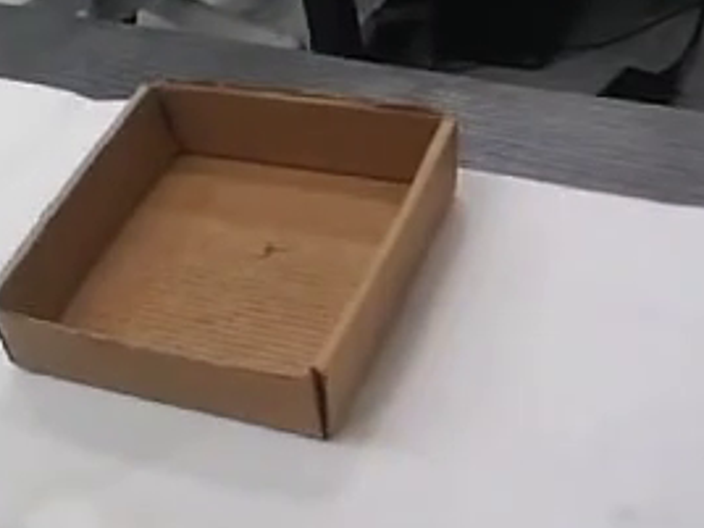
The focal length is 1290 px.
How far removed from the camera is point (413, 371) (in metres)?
0.509

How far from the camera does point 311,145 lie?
0.599 metres

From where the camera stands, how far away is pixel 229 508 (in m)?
0.471

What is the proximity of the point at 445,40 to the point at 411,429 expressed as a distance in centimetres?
146.1

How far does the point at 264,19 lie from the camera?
206.6 centimetres

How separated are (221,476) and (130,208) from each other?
16.7 centimetres

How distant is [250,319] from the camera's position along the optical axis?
0.541 m

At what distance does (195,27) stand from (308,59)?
4.249 ft

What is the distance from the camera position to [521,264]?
0.545m

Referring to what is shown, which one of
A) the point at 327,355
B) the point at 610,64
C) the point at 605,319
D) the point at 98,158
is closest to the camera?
the point at 327,355

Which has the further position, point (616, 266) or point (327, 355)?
point (616, 266)

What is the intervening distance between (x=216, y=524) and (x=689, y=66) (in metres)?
1.480

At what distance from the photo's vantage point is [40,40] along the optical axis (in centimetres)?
73.6

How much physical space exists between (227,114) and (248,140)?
1.6 centimetres

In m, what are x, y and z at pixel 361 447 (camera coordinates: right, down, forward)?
(0.003, 0.069, 0.485)

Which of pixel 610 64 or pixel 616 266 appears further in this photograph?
pixel 610 64

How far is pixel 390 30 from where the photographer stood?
6.072 feet

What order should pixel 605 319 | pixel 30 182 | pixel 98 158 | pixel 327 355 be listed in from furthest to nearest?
pixel 30 182, pixel 98 158, pixel 605 319, pixel 327 355

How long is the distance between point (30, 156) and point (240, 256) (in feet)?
0.491

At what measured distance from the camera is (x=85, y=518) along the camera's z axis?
476 millimetres

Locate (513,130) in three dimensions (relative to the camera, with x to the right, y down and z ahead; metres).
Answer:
(0.075, -0.063, 0.615)

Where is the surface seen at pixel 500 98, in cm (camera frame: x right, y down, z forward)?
(7.1, -8.0, 63.3)
